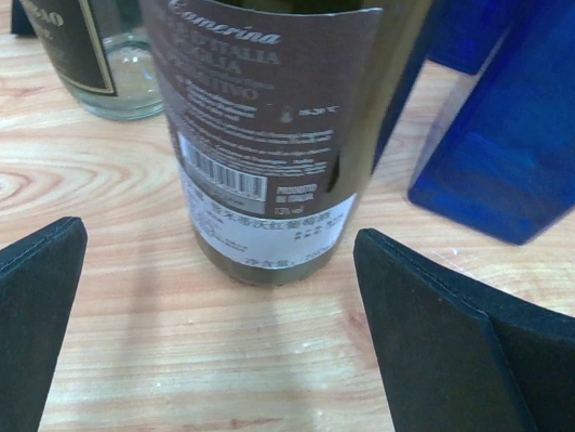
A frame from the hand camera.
[request] how much further does the gripper need to advance to be level with the blue bottle at x=565, y=113
Measure in cm. Round it. Write numbers in words.
[reply] Three centimetres.
[request] Do we move right or left to line up with the blue bottle at x=565, y=113?
[reply] Right.
